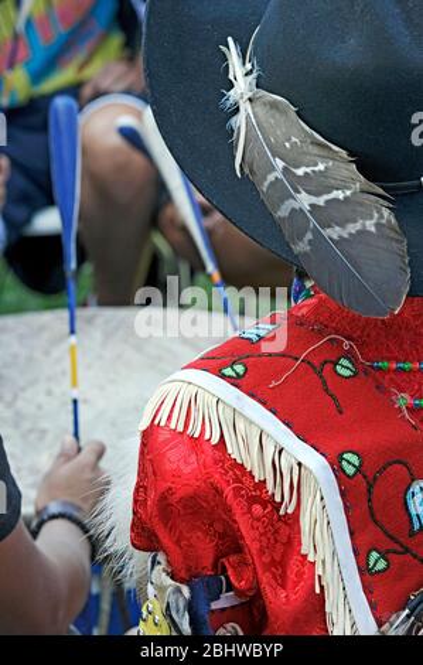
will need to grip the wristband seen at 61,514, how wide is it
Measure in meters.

0.02 metres

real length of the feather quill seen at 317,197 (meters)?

0.26 metres

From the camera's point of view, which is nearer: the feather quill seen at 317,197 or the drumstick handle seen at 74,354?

The feather quill

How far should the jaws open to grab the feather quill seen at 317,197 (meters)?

0.08 metres

